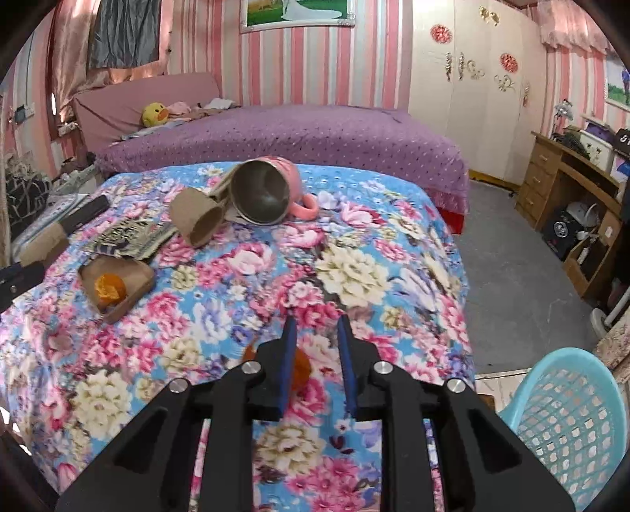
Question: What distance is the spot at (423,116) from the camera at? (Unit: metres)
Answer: 1.763 metres or so.

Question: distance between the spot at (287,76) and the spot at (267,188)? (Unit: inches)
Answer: They're about 109.4 inches apart.

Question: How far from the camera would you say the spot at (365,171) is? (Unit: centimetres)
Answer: Approximately 38.0 centimetres.

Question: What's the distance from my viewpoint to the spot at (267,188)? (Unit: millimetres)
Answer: Roughly 289 millimetres from the viewpoint.

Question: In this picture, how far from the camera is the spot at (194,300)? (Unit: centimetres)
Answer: Depth: 18.8 centimetres.

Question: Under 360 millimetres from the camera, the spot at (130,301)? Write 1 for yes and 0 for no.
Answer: 1

